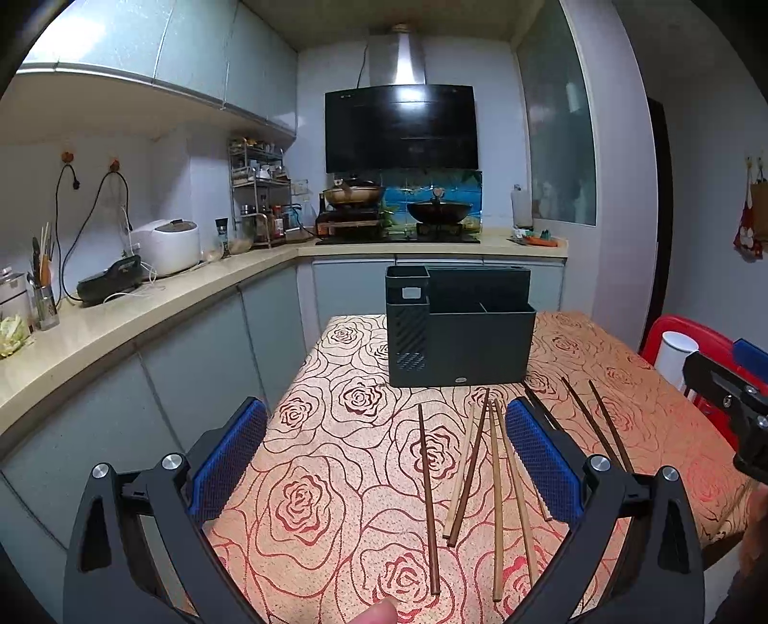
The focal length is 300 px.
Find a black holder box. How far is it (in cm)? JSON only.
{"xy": [457, 326], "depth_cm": 38.3}
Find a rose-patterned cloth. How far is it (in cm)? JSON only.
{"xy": [318, 534], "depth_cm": 20.4}
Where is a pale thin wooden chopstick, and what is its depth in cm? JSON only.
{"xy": [470, 419], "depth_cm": 34.1}
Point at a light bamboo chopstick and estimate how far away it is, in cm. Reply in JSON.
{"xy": [494, 445], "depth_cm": 29.4}
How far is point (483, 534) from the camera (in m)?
0.19
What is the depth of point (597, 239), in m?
0.82
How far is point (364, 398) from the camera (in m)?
0.40
